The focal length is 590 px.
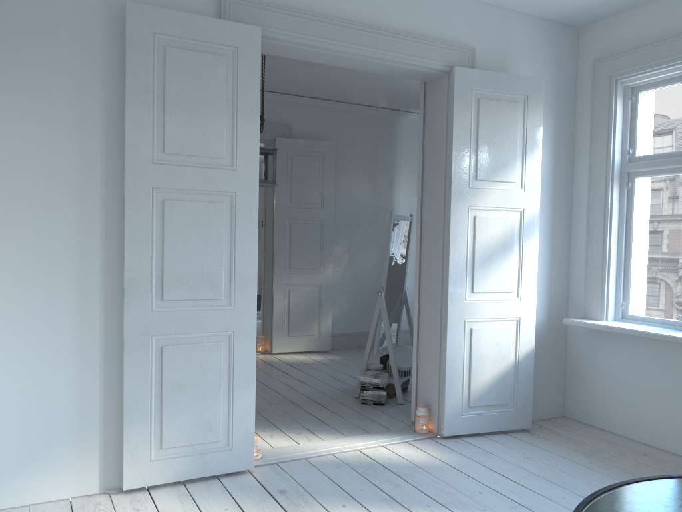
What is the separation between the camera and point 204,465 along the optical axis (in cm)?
304

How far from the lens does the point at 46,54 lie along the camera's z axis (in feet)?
8.79

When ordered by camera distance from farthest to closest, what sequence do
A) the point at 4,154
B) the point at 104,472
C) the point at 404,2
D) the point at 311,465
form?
1. the point at 404,2
2. the point at 311,465
3. the point at 104,472
4. the point at 4,154

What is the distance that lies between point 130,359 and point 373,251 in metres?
4.47

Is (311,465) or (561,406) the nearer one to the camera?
(311,465)

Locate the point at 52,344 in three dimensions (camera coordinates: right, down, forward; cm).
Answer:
(-134, 36, 275)

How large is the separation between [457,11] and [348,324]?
3.99m

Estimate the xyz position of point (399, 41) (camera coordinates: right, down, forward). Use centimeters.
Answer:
(35, -134, 351)

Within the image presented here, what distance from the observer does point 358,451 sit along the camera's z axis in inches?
139

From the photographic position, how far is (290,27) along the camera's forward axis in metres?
3.19

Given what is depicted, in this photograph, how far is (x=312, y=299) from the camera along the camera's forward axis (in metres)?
6.54

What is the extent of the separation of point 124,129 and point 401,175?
4751 millimetres

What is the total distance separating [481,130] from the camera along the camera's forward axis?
374 centimetres

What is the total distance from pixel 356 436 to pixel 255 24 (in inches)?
98.6

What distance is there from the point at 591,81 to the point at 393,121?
125 inches

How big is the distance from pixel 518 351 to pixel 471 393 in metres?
0.44

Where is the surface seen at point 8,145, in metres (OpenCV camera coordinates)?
(-1.48, -0.54, 2.63)

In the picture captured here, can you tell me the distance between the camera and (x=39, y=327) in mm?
2718

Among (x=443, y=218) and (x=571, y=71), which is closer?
(x=443, y=218)

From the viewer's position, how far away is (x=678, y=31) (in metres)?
3.58

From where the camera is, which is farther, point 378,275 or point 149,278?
point 378,275

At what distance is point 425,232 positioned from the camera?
3943 mm

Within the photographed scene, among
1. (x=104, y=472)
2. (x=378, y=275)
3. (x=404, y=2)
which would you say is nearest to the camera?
(x=104, y=472)
